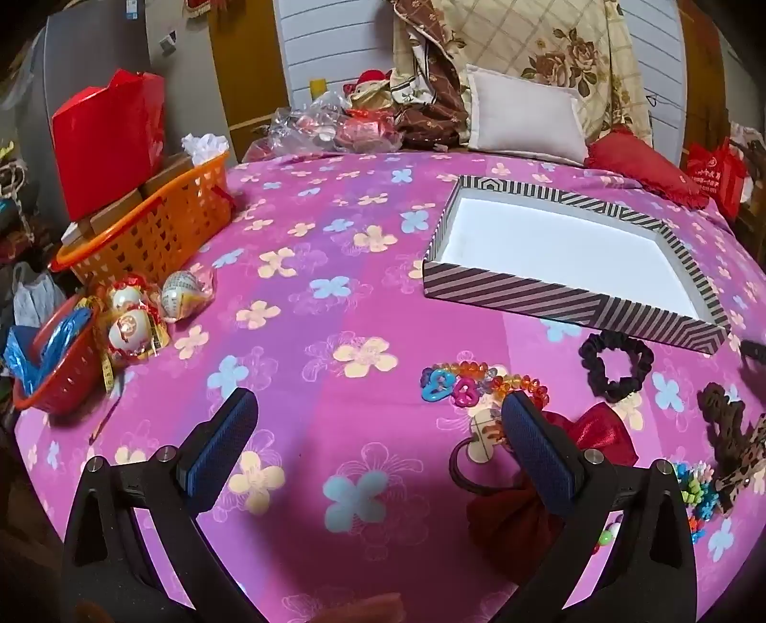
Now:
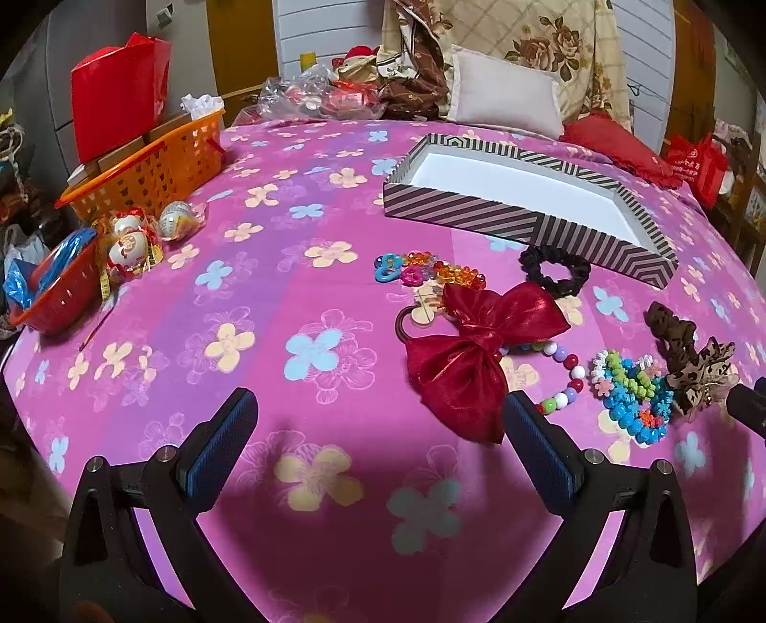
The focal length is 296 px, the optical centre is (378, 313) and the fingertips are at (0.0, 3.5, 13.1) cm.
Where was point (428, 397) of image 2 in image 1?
[488, 553]
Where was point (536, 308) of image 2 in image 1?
[606, 441]
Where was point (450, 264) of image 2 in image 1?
[508, 374]
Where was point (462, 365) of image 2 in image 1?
[527, 521]
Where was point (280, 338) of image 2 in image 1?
[315, 479]
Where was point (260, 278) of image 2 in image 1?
[282, 391]
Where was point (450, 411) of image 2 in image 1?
[510, 563]
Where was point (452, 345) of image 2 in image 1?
[519, 504]
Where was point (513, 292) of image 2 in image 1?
[584, 422]
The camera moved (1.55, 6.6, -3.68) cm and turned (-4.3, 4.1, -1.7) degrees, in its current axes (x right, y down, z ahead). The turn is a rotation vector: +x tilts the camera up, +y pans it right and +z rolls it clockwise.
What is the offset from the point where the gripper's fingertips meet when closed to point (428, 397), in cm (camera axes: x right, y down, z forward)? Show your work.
Same point in image 1: (488, 553)
Lens distortion: too large to triangulate
Depth by eye ≈ 14.8 cm
Right of the camera ≈ 2.6 cm
Down from the camera ≈ 4.4 cm
Offset = (right, down, depth) - fingertips = (2.6, 4.4, 14.8) - (0.0, 3.5, 13.1) = (2.6, 0.9, 1.7) cm
Between the fingers? maybe
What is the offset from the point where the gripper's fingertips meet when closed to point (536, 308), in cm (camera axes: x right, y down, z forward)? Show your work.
Same point in image 1: (606, 441)
Lens distortion: too large to triangulate
Depth by eye ≈ 16.3 cm
Right of the camera ≈ 9.7 cm
Down from the camera ≈ -0.3 cm
Offset = (right, down, depth) - fingertips = (9.7, -0.3, 16.3) - (0.0, 3.5, 13.1) = (9.7, -3.8, 3.2) cm
Between the fingers? no
